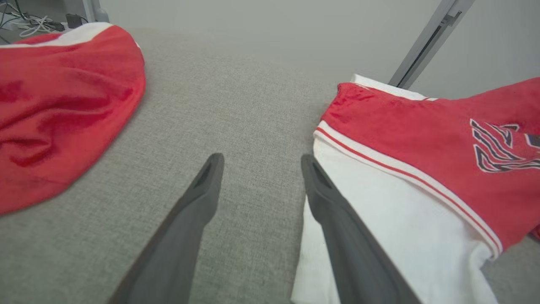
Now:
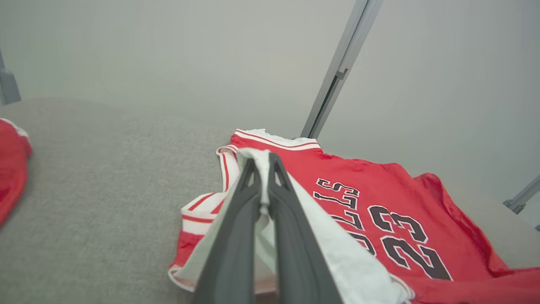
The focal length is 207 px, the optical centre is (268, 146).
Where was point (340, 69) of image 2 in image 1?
[451, 12]
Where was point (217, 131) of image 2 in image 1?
[306, 69]
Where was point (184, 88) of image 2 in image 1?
[260, 31]
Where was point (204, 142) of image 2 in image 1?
[295, 77]
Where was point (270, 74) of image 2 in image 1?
[359, 16]
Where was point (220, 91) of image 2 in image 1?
[297, 35]
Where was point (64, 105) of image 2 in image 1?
[161, 33]
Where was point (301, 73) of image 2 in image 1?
[396, 15]
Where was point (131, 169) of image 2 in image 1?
[234, 91]
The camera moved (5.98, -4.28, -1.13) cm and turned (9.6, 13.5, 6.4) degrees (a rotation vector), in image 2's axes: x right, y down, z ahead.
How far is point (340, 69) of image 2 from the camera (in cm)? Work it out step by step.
In image 1: (451, 12)
Lens distortion: too large to triangulate
Depth by eye ~ 62.8 cm
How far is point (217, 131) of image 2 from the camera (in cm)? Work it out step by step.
In image 1: (306, 69)
Lens distortion: small
Without the rotation = (306, 69) rotated by (-9.6, -13.5, -6.4) degrees = (250, 106)
Parallax in x = 250 - 217 = 33 px
Pixels from centre = 250 - 268 = -18 px
Depth = (focal length * move right - pixels from centre * move ahead) / parallax = (207 * 5.98 - (-18) * (-1.13)) / 33 = (1237.86 - 20.34) / 33 = 1217.52 / 33 = 36.9 cm
